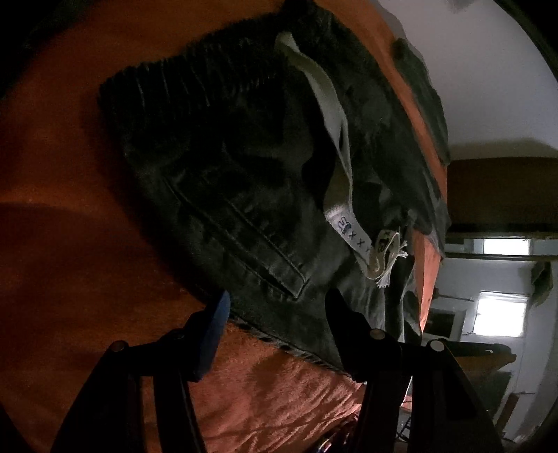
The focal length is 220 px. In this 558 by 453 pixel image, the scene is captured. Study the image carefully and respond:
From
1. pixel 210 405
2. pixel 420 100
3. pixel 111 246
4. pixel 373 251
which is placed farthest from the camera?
pixel 420 100

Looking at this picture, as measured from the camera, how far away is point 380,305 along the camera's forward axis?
298mm

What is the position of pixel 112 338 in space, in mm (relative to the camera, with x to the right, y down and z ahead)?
(-107, 67, 99)

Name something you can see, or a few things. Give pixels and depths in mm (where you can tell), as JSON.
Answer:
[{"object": "dark shorts", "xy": [223, 167], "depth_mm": 130}, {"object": "orange bed cover", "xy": [55, 174]}]

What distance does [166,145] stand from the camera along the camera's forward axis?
10.6cm

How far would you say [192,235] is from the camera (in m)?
0.123

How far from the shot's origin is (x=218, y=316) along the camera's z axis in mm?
98

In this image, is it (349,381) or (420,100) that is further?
(420,100)

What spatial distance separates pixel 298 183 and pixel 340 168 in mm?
38

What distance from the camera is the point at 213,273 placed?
5.29 inches

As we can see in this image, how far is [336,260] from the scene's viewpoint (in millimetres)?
223

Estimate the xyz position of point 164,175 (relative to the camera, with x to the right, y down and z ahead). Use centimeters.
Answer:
(-6.5, -3.5, 11.0)

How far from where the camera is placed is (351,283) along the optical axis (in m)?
0.246

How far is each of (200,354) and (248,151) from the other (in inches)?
4.87

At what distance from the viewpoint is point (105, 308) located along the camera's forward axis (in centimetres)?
9.8

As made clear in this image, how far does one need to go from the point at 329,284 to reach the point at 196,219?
154 millimetres

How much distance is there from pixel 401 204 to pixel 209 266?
31.6 centimetres
